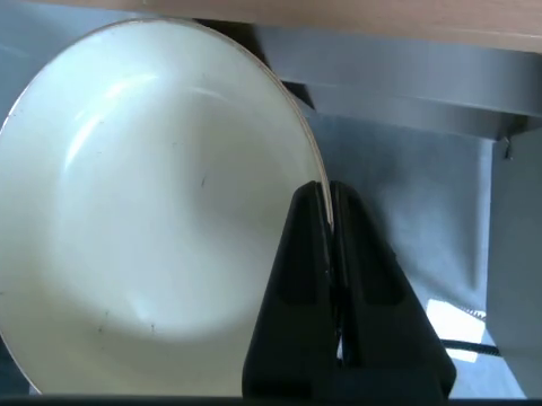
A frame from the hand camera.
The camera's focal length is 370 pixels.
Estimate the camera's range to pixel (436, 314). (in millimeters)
952 mm.

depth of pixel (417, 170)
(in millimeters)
897 mm.

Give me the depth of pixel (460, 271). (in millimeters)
909 mm.

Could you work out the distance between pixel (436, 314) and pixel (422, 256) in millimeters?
165 mm.

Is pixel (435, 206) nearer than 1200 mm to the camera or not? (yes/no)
Yes.

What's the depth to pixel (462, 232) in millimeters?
888 mm.

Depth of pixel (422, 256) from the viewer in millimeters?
937 mm.

